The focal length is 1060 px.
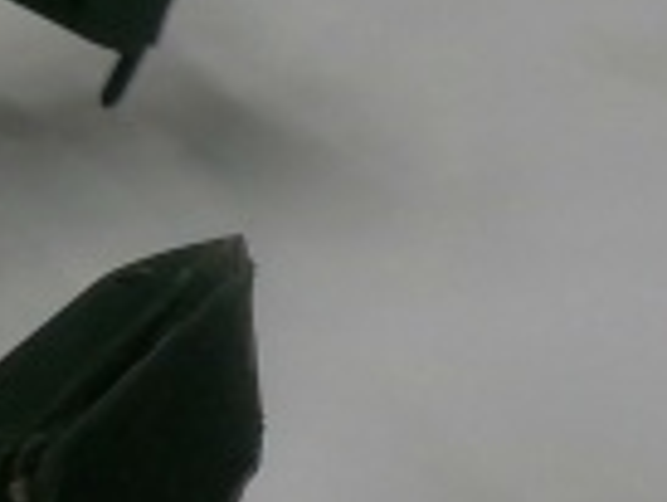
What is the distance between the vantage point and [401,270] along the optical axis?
323 millimetres

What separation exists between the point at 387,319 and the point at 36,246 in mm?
125

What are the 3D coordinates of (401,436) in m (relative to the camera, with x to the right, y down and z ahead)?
(0.018, 0.048, 0.281)

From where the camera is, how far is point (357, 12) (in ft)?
1.416

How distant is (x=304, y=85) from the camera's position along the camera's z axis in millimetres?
402

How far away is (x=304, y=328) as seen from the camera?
0.316m

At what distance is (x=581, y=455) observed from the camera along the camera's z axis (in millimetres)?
262

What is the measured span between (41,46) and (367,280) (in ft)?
0.672

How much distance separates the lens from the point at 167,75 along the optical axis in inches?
16.76

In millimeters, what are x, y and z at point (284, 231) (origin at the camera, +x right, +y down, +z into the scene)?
(-14, -6, 348)

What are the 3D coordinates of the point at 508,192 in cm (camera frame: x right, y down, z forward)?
(5.6, -1.9, 33.7)

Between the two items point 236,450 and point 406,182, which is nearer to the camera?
point 236,450

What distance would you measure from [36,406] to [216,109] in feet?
1.106

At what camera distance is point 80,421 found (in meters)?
0.073

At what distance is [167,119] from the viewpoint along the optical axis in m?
0.405

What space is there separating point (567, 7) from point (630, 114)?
0.240 feet

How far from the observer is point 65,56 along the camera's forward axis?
450 millimetres

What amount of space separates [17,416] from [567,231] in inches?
10.35

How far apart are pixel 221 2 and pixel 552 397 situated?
25.1cm
